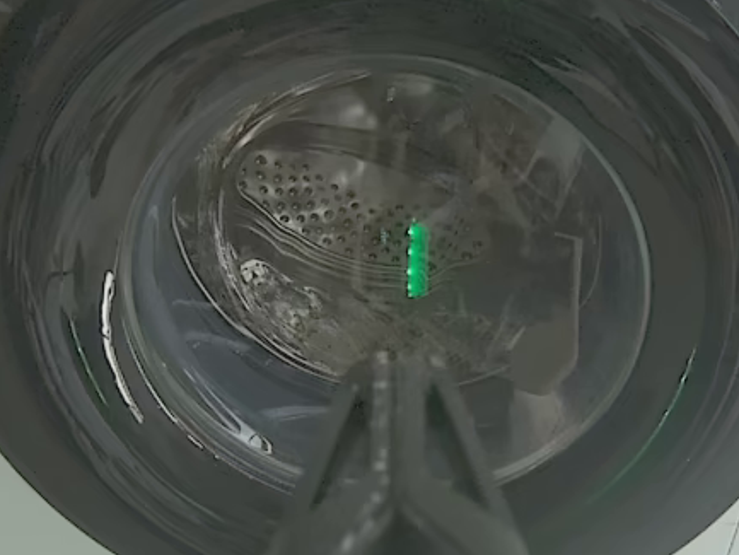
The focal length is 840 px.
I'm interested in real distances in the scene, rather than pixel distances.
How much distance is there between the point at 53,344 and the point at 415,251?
0.22m

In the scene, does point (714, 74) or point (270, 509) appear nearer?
point (714, 74)

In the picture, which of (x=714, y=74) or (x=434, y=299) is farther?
(x=434, y=299)

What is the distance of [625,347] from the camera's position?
48.7 centimetres

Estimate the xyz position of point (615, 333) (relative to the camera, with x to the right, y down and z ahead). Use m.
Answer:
(0.145, 0.033, 0.488)

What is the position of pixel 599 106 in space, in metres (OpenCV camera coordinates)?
(0.111, -0.082, 0.405)

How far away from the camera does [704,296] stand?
1.443ft

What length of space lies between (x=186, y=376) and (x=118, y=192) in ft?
0.45

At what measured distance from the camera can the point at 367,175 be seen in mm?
483

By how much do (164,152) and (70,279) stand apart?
0.318 ft

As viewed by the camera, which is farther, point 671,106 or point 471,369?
point 471,369

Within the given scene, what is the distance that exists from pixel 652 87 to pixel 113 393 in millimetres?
356

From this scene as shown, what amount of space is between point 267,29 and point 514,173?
15.2 centimetres

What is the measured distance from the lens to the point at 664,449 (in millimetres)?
483

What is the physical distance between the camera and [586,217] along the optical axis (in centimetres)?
46.1

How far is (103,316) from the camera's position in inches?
19.74

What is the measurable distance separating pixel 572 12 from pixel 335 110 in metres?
0.13

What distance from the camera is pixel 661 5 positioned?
0.37 m

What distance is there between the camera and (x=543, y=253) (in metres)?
0.49

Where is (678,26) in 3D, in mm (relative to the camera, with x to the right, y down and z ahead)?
(137, -112, 371)

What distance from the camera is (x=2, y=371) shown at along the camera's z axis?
1.654ft
